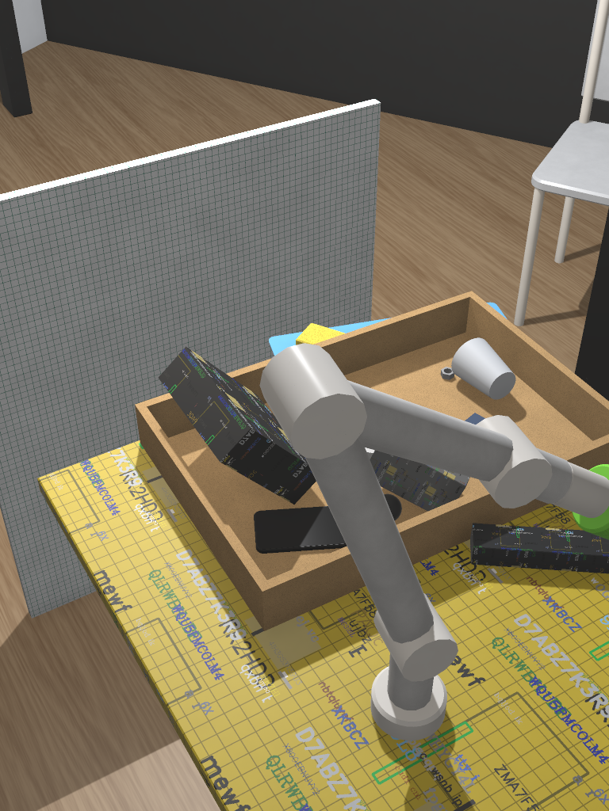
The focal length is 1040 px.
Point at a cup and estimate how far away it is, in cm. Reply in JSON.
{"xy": [483, 368], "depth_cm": 158.2}
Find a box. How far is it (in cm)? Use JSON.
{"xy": [237, 426], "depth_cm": 132.6}
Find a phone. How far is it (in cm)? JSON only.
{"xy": [296, 530], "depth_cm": 139.2}
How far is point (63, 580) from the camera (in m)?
2.14
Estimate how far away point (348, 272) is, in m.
2.07
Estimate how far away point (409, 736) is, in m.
1.15
